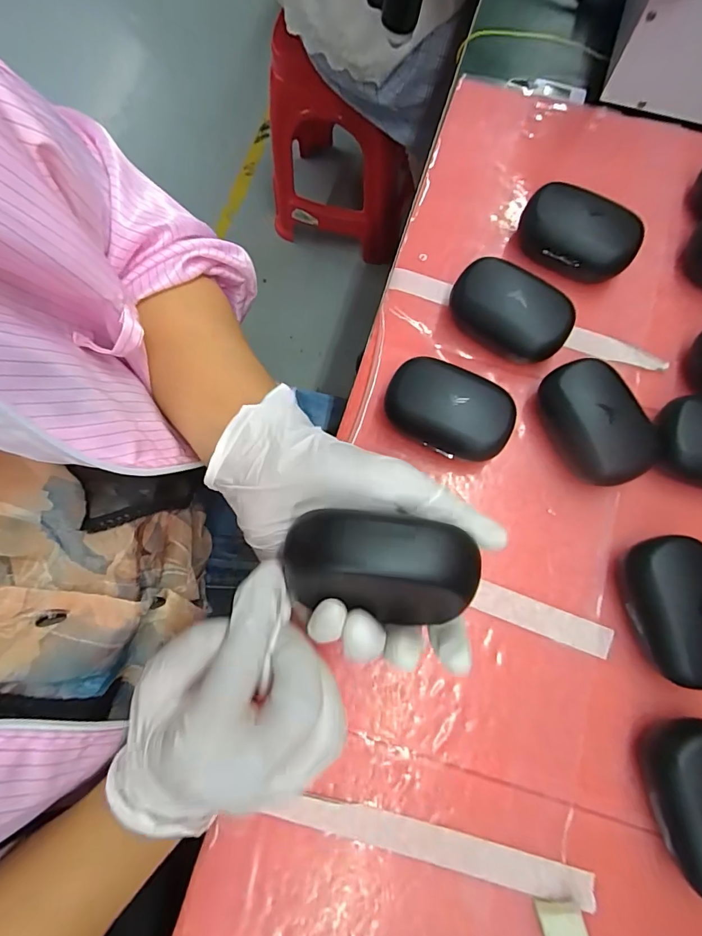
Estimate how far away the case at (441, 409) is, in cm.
29.7
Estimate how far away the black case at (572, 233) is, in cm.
33.0
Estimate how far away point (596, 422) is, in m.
0.279
